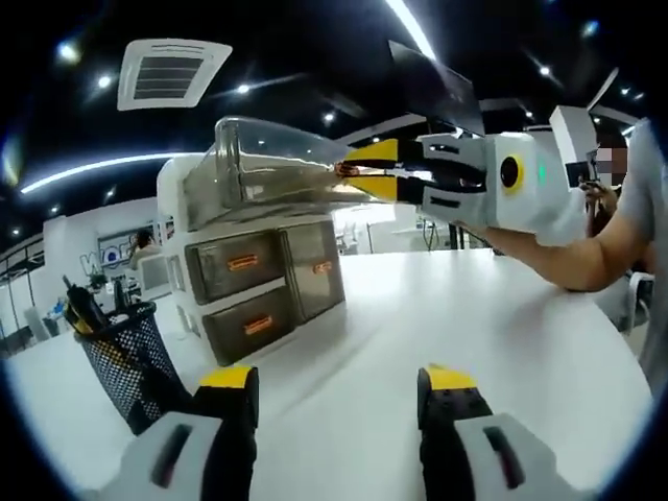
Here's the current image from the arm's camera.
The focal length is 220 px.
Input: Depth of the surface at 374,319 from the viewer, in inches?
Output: ~11.2 inches.
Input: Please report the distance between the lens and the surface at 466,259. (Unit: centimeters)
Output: ~51.8 centimeters.
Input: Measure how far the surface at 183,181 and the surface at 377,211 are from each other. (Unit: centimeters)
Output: ~461.9 centimeters.
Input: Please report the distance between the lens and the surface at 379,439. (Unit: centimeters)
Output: ~10.1 centimeters.
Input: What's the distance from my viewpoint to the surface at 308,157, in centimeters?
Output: ~15.0 centimeters.
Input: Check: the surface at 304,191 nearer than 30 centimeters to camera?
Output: Yep.
